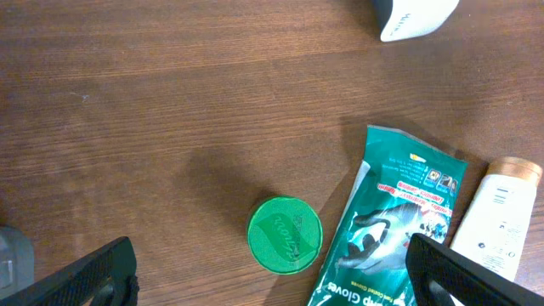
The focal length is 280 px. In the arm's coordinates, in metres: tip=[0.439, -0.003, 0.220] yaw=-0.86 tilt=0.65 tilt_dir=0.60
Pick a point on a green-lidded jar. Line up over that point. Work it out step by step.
Green-lidded jar: pixel (284, 223)
Where the gripper would land: (257, 224)
Error right in the image ≈ 0.024 m
Error up in the image ≈ 0.000 m
Image right, in the arm's axes = (cos(yaw), sin(yaw)) = (cos(-0.86), sin(-0.86)) = (0.652, -0.758)
Image up, in the arm's axes = (-sin(yaw), cos(yaw)) = (0.758, 0.652)
Move = error right × image right + error up × image up = 0.024 × (0.652, -0.758) + 0.000 × (0.758, 0.652) = (0.016, -0.018) m
New position = tip + move = (0.439, -0.003) + (0.016, -0.018) = (0.455, -0.021) m
Length of the move = √(0.016² + (-0.018)²) = 0.024 m
Lined up before the move (within 0.02 m)? 0.024 ≥ 0.02, so no
